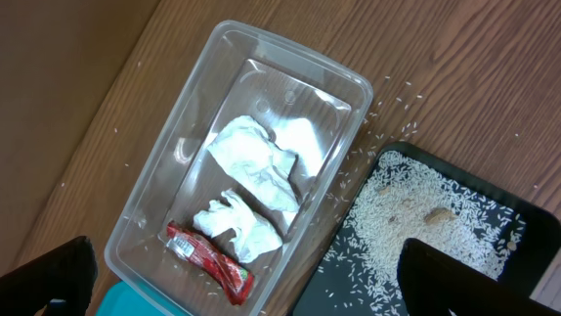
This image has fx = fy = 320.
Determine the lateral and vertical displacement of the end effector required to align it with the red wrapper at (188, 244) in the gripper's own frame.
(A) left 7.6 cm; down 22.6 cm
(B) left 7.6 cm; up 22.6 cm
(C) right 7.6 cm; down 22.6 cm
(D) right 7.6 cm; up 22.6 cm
A
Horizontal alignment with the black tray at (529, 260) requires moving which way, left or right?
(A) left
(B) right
B
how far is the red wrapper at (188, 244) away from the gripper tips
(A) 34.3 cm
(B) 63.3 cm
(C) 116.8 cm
A
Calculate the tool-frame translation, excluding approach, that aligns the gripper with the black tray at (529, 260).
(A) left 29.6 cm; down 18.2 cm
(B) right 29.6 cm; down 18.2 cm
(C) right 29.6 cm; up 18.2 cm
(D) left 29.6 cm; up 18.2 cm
B
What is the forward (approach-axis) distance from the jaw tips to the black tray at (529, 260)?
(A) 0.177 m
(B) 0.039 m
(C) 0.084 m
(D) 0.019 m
A
